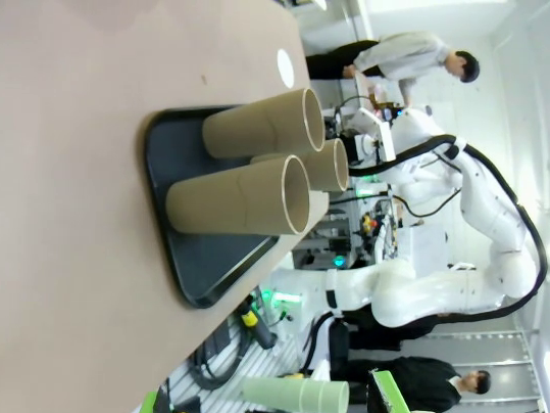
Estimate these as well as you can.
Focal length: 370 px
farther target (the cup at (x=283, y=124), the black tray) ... The black tray
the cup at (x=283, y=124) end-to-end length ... 17 cm
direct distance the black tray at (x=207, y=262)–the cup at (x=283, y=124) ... 21 cm
